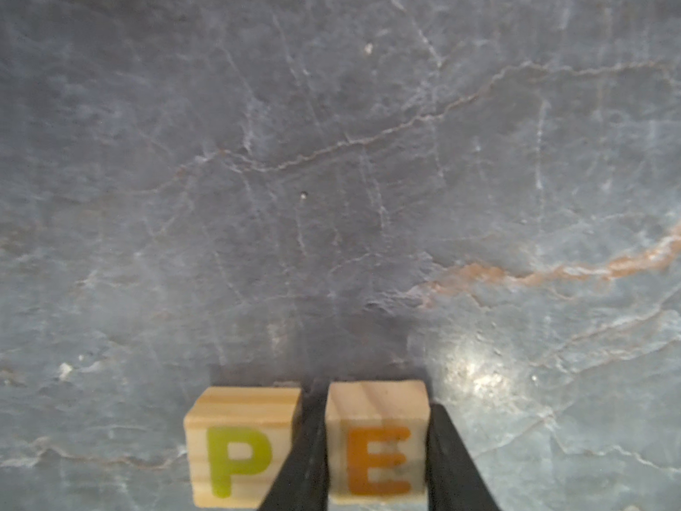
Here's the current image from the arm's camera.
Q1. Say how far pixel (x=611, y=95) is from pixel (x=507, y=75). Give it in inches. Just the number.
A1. 1.1

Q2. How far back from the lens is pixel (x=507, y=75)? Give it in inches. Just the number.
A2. 3.0

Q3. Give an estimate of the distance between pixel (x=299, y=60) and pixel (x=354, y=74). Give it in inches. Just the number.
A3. 0.6

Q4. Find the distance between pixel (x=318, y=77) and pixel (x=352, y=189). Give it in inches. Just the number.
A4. 1.1

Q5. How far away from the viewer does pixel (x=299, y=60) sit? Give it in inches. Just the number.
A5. 3.1

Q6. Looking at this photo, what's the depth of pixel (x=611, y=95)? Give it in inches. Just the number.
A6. 2.9

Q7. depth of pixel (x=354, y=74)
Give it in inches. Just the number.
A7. 3.1

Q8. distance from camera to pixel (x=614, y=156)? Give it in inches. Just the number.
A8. 3.0

